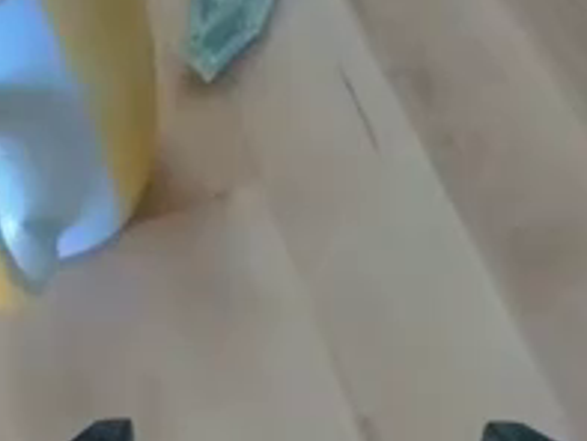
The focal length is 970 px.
point (296, 204) range from camera ... 10.8 inches
camera depth of point (332, 272) ... 10.2 inches
camera range to point (299, 281) ... 10.2 inches
more distant of point (391, 379) / point (525, 135) ... point (525, 135)
